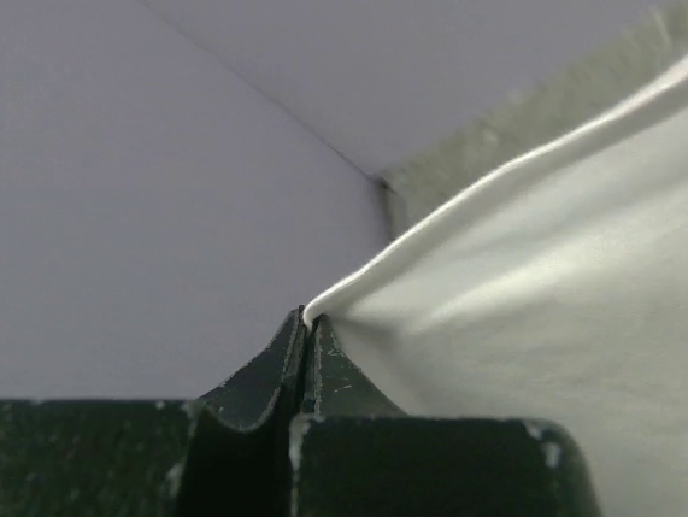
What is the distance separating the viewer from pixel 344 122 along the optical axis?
650 millimetres

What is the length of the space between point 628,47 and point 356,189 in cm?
36.3

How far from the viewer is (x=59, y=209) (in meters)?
0.328

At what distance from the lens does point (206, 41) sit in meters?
0.531

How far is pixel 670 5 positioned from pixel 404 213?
1.197ft

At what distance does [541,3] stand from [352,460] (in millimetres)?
611

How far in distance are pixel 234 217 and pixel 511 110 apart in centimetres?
37.4

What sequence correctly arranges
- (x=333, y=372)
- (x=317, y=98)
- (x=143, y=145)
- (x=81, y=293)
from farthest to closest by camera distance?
(x=317, y=98), (x=143, y=145), (x=81, y=293), (x=333, y=372)

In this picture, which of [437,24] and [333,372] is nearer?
[333,372]

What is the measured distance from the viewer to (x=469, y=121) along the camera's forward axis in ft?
2.088

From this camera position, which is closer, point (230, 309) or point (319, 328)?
point (319, 328)

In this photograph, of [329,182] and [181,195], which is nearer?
[181,195]

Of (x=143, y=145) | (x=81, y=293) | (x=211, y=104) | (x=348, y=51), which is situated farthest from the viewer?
(x=348, y=51)

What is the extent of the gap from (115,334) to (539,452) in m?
0.339

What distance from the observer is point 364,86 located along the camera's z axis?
23.67 inches

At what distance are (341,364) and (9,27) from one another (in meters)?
0.415

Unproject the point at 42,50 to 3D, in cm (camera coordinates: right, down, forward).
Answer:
(-24.2, -16.7, 37.0)

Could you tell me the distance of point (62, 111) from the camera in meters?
0.362

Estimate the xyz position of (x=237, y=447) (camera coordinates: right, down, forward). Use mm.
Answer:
(-10, 17, 43)

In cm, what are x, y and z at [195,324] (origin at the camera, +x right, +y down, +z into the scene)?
(-12.0, 5.4, 37.8)

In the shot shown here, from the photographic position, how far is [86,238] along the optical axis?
334 millimetres

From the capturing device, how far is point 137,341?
33.3cm

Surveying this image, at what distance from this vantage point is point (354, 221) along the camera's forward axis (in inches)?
25.74
